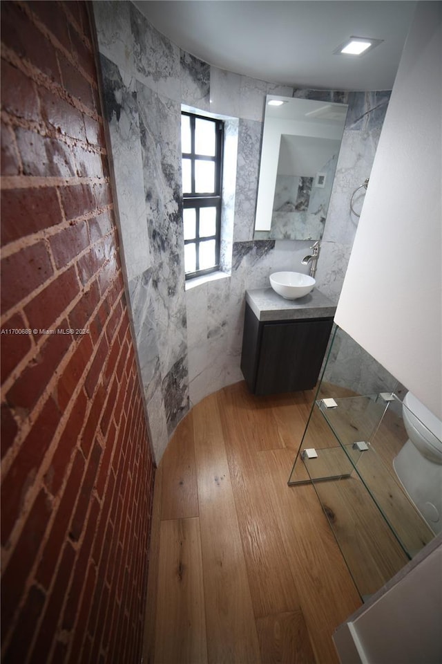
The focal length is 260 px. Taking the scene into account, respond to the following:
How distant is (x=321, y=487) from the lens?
5.34 feet

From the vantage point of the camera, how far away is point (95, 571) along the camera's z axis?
2.19 ft

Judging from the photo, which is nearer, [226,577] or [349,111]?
[226,577]

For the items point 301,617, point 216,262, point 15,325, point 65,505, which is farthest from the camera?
point 216,262

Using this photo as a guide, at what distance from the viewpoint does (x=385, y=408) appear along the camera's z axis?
120cm

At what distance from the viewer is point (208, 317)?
1.98 metres

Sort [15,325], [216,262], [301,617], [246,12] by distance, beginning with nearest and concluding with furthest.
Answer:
[15,325] → [246,12] → [301,617] → [216,262]

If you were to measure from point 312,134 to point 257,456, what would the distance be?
2260mm

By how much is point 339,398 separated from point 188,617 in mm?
1228

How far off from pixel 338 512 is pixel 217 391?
124 centimetres

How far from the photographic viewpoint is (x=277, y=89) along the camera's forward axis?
162 centimetres

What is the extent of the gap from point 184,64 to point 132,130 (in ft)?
2.05

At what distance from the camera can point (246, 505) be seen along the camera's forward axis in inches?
60.7

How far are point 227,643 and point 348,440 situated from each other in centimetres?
102

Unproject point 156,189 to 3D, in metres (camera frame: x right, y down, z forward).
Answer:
(-0.31, -0.69, 1.25)

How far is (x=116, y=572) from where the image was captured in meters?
0.82

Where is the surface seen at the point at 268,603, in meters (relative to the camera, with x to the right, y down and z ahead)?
(0.22, 1.25, 1.19)

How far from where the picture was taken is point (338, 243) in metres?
2.10

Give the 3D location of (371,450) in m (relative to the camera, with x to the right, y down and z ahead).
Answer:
(0.75, 0.59, 1.29)

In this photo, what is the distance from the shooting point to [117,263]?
98 cm

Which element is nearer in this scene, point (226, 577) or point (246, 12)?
point (246, 12)

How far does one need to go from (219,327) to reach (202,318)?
0.24 m

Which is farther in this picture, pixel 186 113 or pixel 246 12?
pixel 186 113
